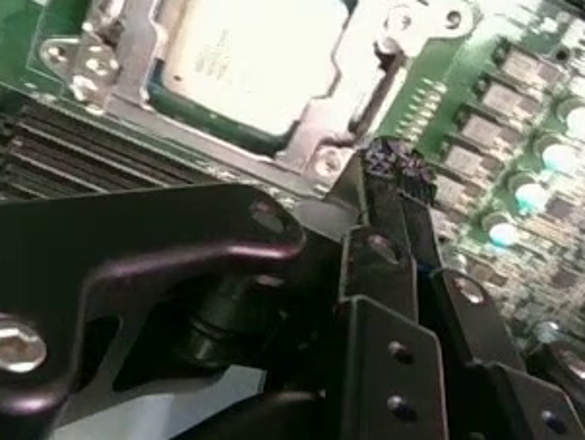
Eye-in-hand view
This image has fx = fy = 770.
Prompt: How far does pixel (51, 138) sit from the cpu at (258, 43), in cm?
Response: Roughly 7.1 cm.

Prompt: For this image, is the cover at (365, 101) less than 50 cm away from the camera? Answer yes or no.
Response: Yes.

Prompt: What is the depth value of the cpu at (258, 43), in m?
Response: Roughly 0.205 m.

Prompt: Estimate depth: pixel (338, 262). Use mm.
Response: Roughly 122 mm.

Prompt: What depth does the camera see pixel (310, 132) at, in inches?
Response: Roughly 8.6 in.

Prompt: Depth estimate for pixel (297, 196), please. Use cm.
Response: Roughly 23.6 cm.

